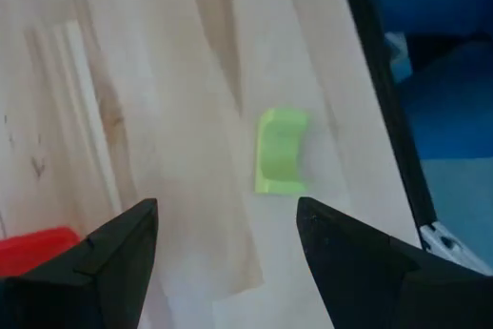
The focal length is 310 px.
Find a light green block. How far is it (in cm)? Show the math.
Location: (280, 153)
Edge pixels: (278, 193), (282, 108)
Apparent size = √((282 - 278)² + (193 - 108)²) = 85 px
Actual size ≈ 6.2 cm
Depth = focal length × actual size / apparent size = 310 × 6.2 / 85 = 22.6 cm
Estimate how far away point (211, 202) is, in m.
0.24
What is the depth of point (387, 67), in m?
0.27
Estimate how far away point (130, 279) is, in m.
0.08
